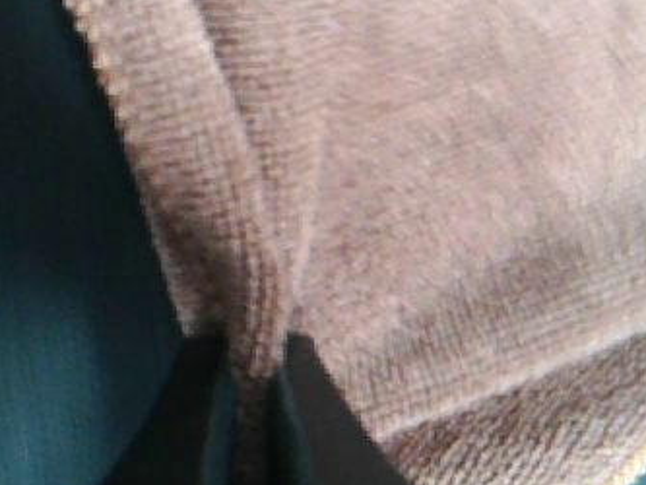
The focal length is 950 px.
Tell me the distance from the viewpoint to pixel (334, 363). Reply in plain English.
Along the camera's viewing axis, pixel (334, 363) is 5.7in out.

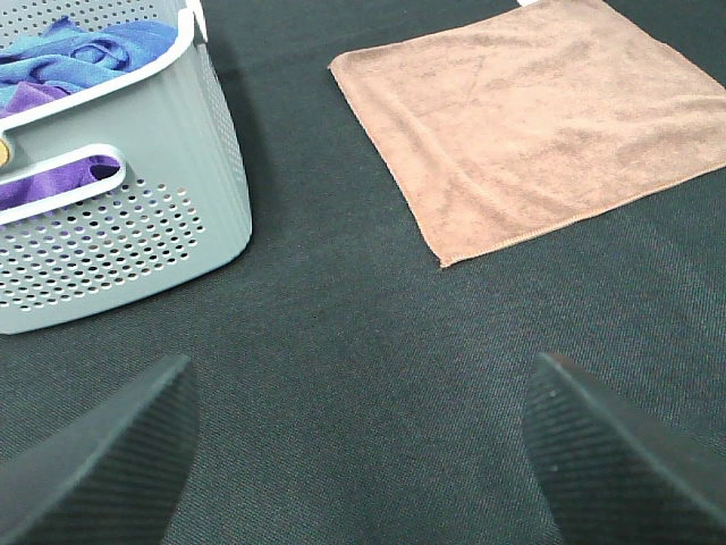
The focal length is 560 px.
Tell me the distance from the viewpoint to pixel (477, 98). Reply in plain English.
Along the camera's viewing axis, pixel (477, 98) is 22.8in out.

